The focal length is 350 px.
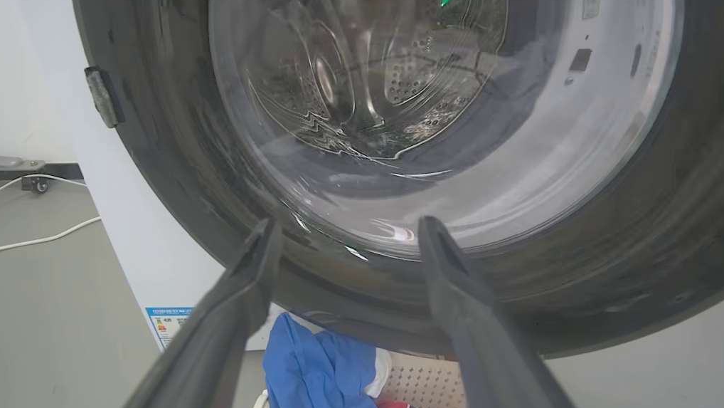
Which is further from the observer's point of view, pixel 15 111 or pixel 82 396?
pixel 15 111

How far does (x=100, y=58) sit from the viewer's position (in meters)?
0.243

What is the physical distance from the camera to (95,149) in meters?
0.331

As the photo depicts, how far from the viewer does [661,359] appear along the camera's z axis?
0.641m

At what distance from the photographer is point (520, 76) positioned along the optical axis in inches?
14.44

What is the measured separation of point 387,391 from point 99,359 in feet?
1.563

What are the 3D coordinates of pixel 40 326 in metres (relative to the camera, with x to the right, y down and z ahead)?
(-0.581, 0.221, 0.596)

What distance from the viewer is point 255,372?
542mm

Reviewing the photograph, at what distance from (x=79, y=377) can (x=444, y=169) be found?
643mm

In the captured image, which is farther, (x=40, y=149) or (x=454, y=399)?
(x=40, y=149)

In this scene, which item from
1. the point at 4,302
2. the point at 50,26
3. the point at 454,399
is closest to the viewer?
the point at 50,26

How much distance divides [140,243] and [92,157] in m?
0.116

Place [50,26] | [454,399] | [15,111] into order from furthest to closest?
[15,111] → [454,399] → [50,26]

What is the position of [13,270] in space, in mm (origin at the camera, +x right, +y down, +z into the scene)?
(-737, 140, 695)

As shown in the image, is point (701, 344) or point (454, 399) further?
point (701, 344)

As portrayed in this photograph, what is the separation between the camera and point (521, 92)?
37.2 cm

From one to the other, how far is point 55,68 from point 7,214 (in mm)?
852

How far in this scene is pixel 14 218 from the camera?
32.42 inches

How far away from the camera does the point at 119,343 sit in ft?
1.913

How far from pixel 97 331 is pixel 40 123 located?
0.624 m

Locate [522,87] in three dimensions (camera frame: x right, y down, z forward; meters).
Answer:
(0.168, -0.122, 0.371)

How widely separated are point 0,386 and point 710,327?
4.289 ft

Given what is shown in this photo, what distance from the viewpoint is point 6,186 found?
0.916 metres
